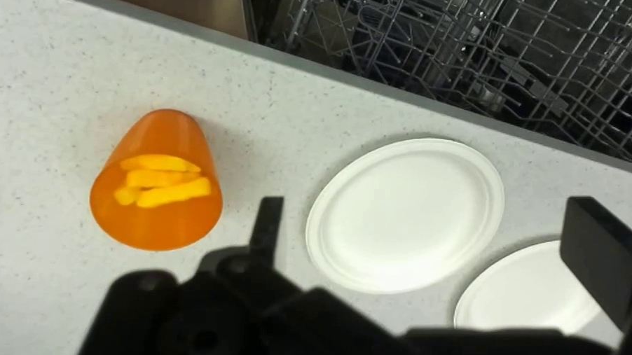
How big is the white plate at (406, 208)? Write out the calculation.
Actual span ≈ 18.2 cm
Edges: (313, 261), (495, 170)
Span in pixels = √((495 − 313)² + (261 − 170)²) = 203 px
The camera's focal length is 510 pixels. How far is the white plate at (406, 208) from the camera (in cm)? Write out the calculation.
Depth = focal length × actual span / span in pixels = 510 × 18.2 / 203 = 45.7 cm
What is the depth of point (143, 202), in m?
0.353
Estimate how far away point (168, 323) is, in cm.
10.0
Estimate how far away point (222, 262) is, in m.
0.115
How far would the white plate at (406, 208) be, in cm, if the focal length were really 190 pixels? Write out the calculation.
Depth = focal length × actual span / span in pixels = 190 × 18.2 / 203 = 17.0 cm
